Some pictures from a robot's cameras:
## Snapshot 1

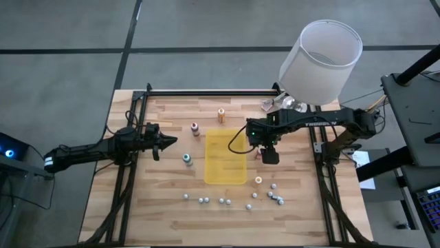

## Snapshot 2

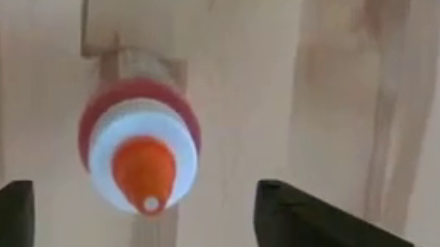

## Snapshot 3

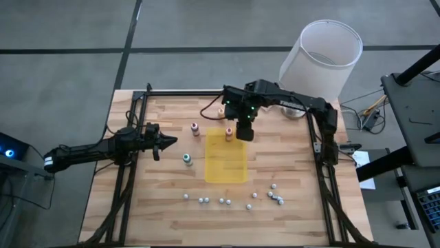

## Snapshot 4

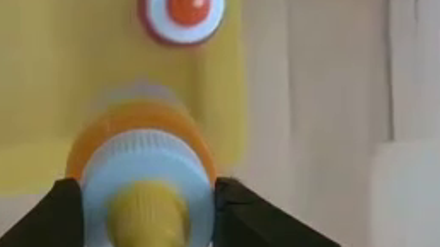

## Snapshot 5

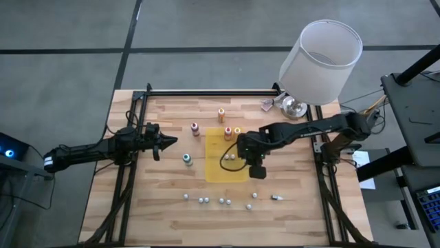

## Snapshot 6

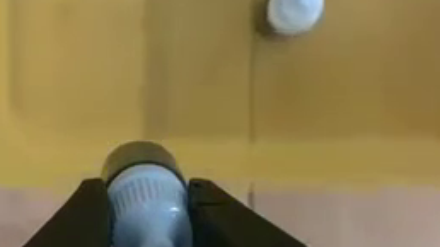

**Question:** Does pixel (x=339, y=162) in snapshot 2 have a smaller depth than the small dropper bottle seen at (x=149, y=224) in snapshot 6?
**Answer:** No.

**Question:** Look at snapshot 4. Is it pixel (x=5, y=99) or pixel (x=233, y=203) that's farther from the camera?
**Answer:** Pixel (x=5, y=99).

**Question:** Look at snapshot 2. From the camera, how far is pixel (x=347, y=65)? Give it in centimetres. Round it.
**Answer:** Around 24 centimeters.

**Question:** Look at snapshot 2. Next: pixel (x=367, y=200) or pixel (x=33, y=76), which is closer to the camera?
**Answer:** Pixel (x=33, y=76).

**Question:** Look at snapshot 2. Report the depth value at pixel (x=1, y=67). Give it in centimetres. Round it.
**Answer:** Around 21 centimeters.

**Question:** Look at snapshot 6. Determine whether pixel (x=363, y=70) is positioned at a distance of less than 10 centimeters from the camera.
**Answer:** No.

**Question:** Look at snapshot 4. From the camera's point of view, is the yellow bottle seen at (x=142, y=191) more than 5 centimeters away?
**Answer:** Yes.

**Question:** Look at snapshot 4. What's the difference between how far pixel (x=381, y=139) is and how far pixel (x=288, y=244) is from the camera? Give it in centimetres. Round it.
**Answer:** Around 25 centimeters.

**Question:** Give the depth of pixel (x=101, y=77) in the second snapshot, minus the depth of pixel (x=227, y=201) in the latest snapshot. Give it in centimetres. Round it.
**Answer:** 13 centimeters.

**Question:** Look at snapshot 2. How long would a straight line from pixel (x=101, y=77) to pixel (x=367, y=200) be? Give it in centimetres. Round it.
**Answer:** Around 13 centimeters.

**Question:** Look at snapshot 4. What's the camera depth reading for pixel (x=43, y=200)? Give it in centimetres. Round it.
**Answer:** Around 9 centimeters.

